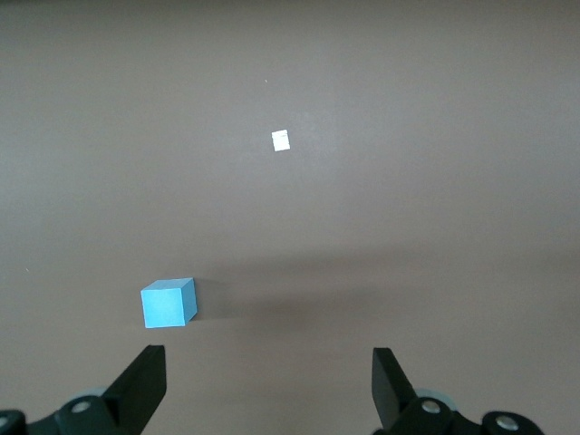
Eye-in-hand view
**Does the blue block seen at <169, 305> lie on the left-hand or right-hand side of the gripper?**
Pretty sure it's left.

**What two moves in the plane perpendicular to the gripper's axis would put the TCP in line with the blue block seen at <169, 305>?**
Move 173 millimeters left and 94 millimeters down.

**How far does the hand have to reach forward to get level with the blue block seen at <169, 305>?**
About 349 millimeters along the axis.

